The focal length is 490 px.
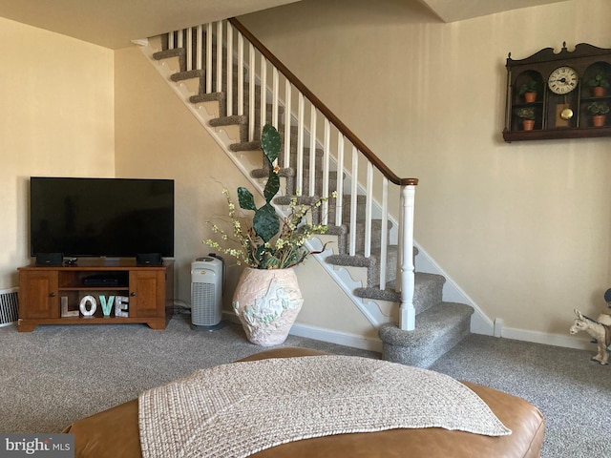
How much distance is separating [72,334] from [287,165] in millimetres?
2090

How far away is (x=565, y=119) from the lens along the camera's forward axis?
134 inches

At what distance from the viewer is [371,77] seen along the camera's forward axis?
13.9 feet

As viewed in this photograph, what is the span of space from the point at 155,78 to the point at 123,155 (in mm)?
806

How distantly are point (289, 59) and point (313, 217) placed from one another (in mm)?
1844

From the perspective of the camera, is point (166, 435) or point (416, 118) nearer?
point (166, 435)

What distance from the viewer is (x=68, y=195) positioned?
401 centimetres

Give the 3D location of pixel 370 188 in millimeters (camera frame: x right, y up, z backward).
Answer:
(448, 278, -3373)

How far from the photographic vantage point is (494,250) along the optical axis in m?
3.76

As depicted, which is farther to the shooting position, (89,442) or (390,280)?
(390,280)

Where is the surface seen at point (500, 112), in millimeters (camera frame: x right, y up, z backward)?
(1456, 872, -3670)

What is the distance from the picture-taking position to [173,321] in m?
4.15

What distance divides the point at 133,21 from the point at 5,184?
1.70 m

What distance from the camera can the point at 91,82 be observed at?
4.60 m

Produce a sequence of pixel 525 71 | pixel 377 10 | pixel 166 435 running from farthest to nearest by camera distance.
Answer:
pixel 377 10 > pixel 525 71 > pixel 166 435

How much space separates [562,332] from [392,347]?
1360mm

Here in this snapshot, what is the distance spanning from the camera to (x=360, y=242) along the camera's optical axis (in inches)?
149

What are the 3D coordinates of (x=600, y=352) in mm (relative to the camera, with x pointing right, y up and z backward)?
(1903, -799, -3180)

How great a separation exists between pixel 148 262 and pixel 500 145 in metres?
2.91

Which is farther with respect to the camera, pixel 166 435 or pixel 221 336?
pixel 221 336

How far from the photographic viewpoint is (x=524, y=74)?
3.56 metres

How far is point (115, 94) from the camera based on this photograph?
188 inches

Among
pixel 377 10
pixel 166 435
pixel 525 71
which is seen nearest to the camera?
pixel 166 435
